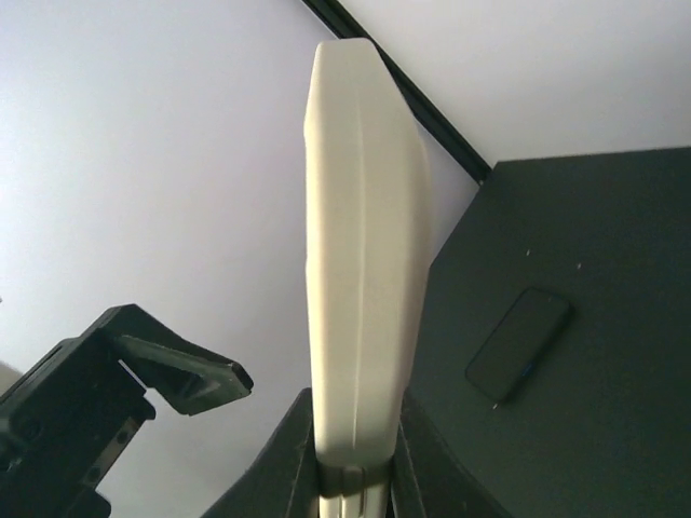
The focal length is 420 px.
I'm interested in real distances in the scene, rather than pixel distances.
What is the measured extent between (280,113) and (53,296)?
1.403 feet

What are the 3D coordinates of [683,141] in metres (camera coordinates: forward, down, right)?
(0.508, -0.144, 0.417)

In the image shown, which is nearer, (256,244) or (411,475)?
(411,475)

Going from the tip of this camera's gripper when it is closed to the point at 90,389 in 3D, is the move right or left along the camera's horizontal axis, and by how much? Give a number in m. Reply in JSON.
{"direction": "left", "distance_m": 0.119}

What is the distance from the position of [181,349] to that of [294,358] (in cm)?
57.3

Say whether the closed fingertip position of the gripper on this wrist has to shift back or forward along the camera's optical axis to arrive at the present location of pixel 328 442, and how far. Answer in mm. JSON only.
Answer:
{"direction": "back", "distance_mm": 34}

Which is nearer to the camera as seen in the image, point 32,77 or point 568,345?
point 568,345

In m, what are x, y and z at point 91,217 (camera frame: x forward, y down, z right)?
(0.595, -0.061, -0.355)

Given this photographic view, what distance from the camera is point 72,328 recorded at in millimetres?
609

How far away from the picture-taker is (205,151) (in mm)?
636

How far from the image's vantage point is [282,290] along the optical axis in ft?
2.350

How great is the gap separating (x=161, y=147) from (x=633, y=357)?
64.2 cm

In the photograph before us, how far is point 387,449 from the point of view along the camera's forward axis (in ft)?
0.205

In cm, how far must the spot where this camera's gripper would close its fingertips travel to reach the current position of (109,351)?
15.7

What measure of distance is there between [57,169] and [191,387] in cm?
51.1

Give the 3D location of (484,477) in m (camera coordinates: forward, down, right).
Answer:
(0.464, 0.241, 0.158)

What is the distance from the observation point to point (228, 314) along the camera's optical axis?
0.689 meters

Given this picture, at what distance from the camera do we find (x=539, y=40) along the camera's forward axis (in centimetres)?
50.8

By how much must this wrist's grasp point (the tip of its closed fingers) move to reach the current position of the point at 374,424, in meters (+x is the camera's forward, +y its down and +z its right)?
(-0.037, -0.011, 0.002)

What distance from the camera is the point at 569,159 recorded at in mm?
651

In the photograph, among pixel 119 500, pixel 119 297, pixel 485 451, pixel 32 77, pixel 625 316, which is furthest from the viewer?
pixel 119 500

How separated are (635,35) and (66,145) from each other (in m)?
0.694

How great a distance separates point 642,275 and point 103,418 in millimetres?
518

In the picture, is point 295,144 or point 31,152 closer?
point 31,152

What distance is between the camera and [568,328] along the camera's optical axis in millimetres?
490

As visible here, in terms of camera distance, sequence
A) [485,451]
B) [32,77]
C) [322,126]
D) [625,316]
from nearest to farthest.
1. [322,126]
2. [625,316]
3. [485,451]
4. [32,77]

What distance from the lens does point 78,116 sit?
22.22 inches
